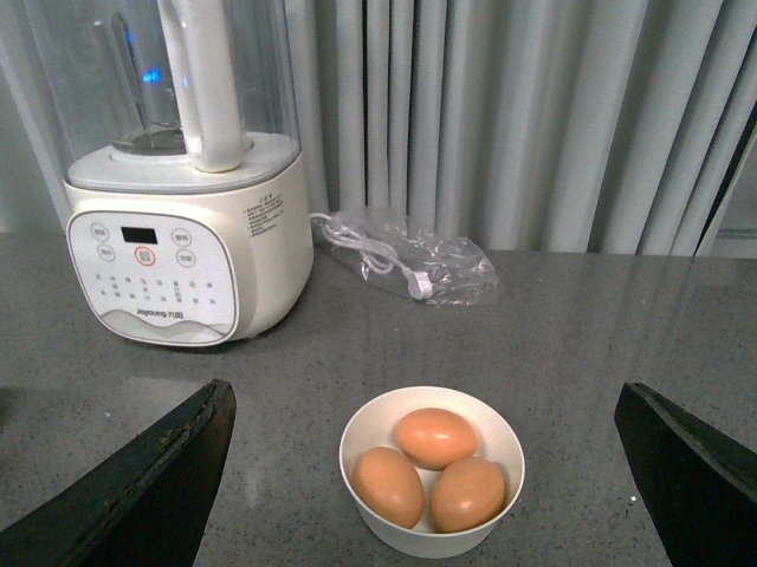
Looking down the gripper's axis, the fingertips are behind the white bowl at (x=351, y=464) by 13.5 cm.
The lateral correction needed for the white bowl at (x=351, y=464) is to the left.
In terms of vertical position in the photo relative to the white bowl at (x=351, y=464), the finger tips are further up.
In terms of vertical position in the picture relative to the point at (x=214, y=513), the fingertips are further up.
